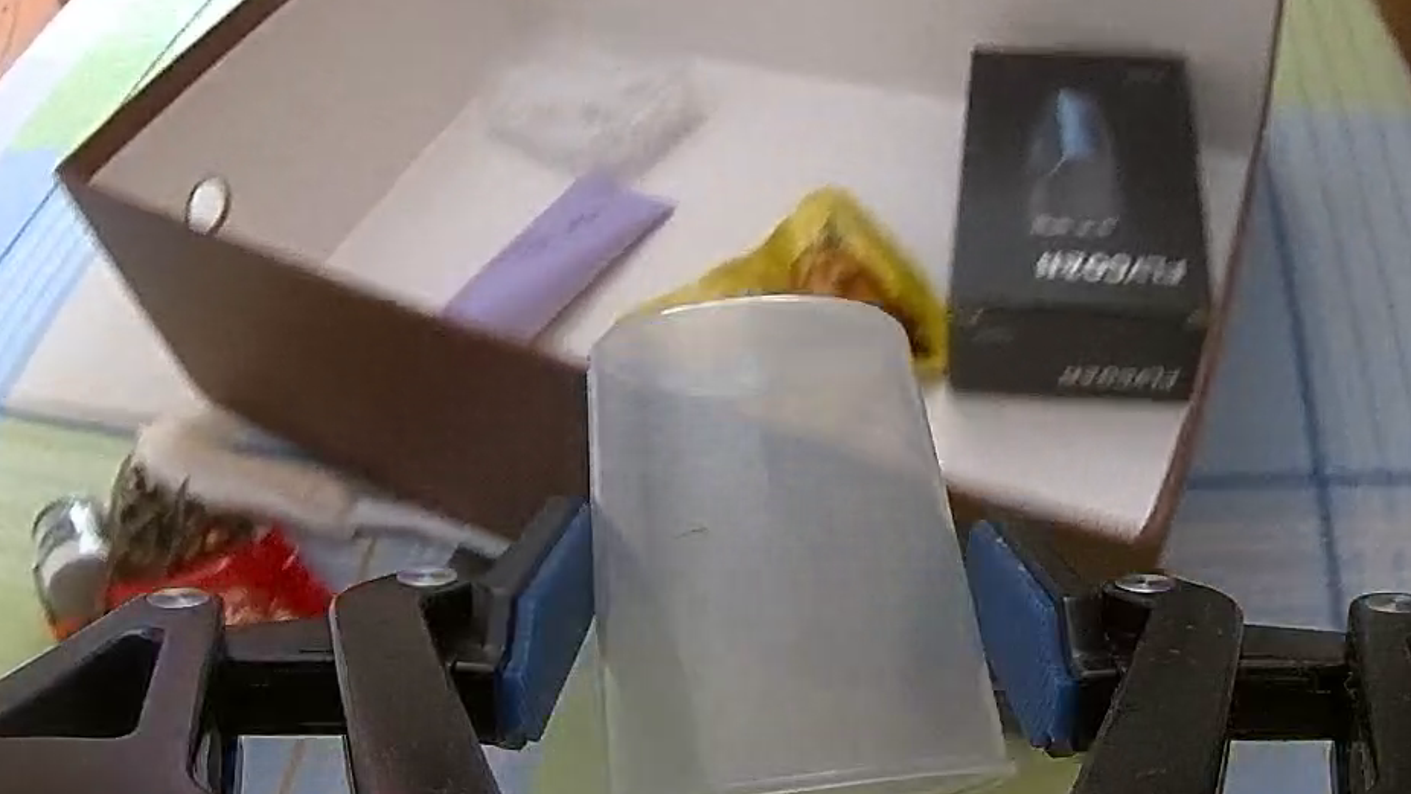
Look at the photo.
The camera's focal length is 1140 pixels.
**Question:** If the picture were rotated 90 degrees to the right, would the red wrapper at column 262, row 561 sit below or above the yellow wrapper at column 841, row 264?
**Answer:** Above

**Question:** If this photo were flipped left-to-right, would the red wrapper at column 262, row 561 appear to the right or left of the yellow wrapper at column 841, row 264?
**Answer:** Right

